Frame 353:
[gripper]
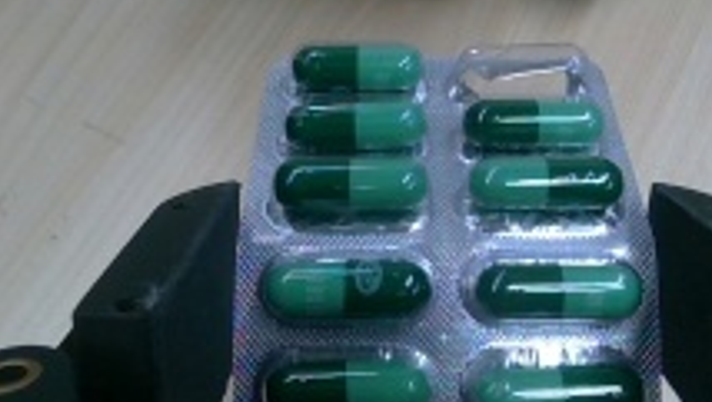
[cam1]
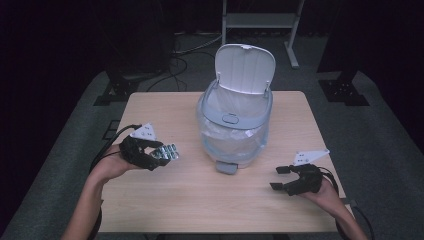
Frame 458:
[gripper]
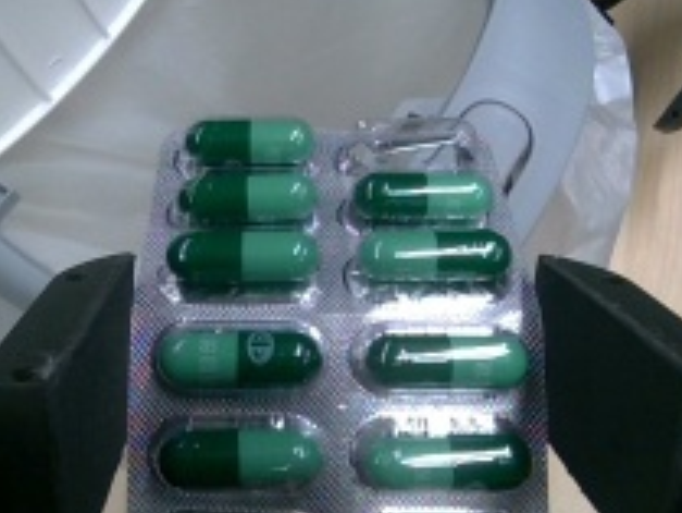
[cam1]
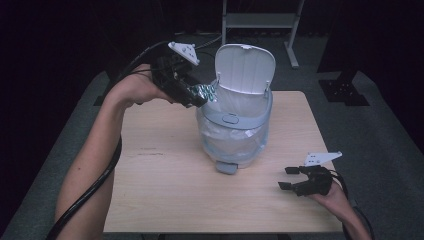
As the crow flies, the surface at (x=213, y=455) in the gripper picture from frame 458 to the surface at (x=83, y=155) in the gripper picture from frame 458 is 9 in.
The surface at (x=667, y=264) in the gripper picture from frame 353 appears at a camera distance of 4 in.
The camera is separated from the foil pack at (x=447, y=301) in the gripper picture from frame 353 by 3 in.
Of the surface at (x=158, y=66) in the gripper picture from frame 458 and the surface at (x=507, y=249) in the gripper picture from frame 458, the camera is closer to the surface at (x=507, y=249) in the gripper picture from frame 458.
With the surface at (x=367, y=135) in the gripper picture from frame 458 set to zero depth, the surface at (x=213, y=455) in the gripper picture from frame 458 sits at -1 in.
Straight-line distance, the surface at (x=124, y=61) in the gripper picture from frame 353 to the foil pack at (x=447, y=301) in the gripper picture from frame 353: 9 in.
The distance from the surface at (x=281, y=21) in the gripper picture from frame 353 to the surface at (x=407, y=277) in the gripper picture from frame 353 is 8 in.
